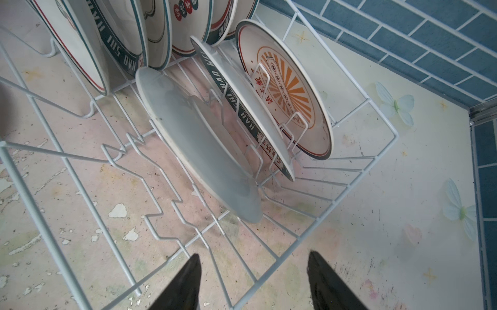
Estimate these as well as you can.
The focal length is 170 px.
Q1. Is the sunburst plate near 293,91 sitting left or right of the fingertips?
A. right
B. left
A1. A.

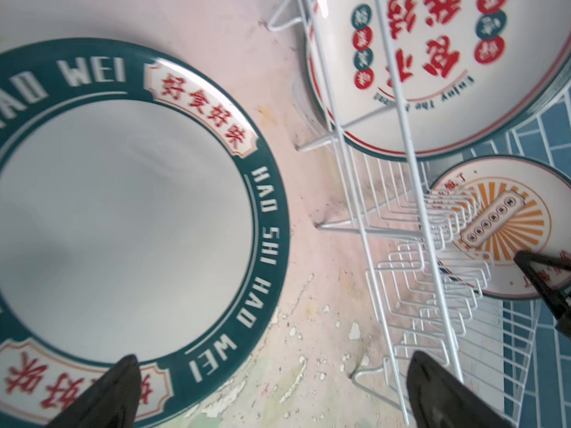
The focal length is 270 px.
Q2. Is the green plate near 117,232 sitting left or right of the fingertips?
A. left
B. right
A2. A.

